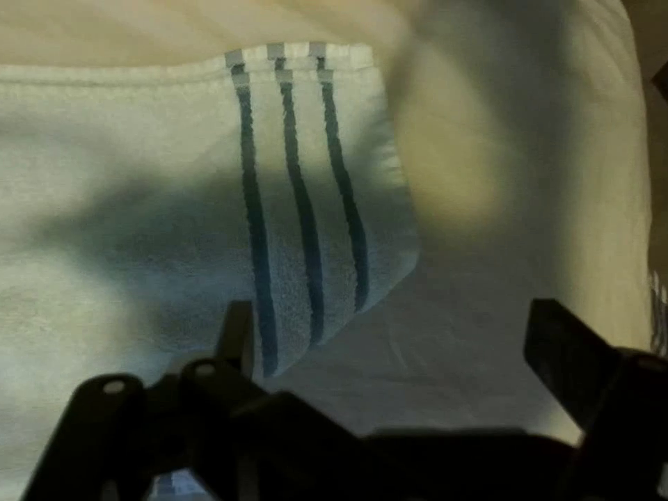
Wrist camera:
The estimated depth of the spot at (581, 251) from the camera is 32.2 cm.
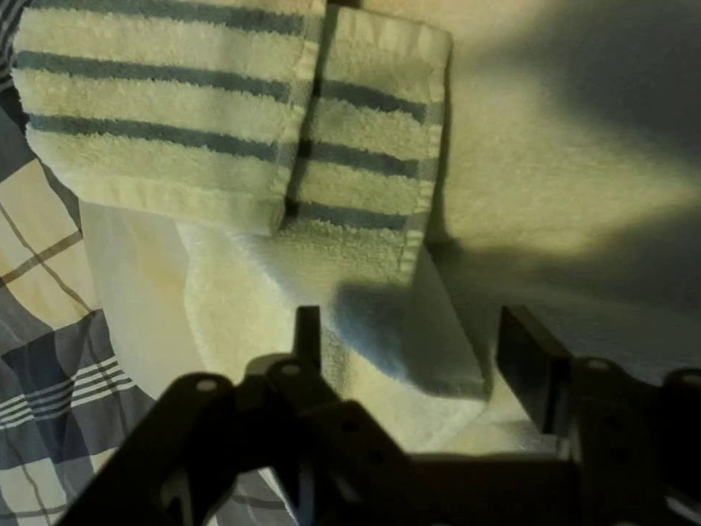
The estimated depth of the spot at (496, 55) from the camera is 20.2 cm.
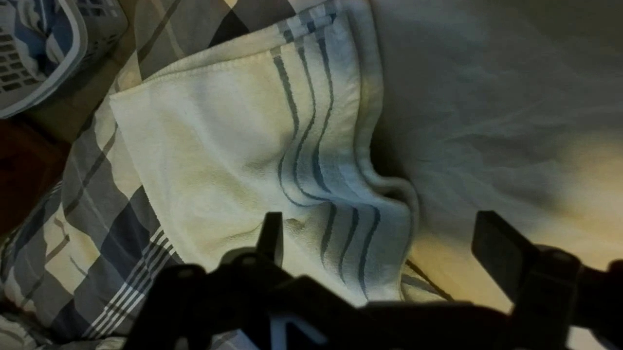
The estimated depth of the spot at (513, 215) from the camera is 23.3 cm.
